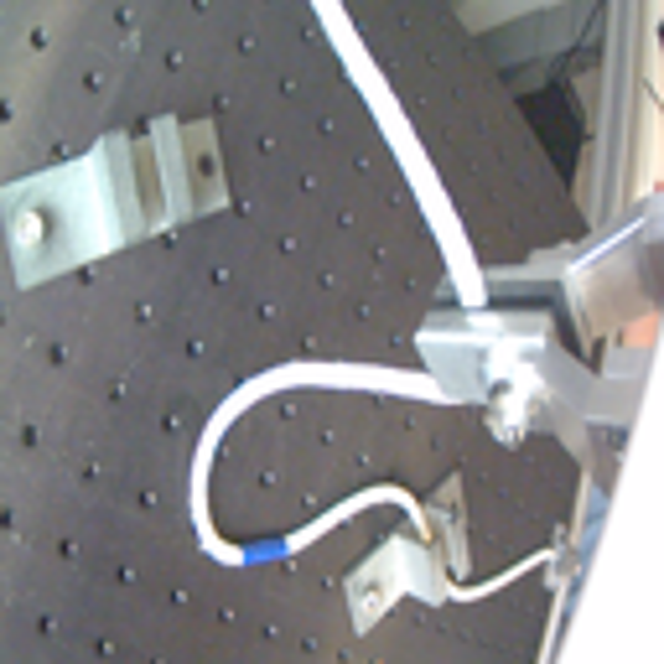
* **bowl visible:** no
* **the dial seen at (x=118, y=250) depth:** not visible
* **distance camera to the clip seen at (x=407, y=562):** 284 millimeters
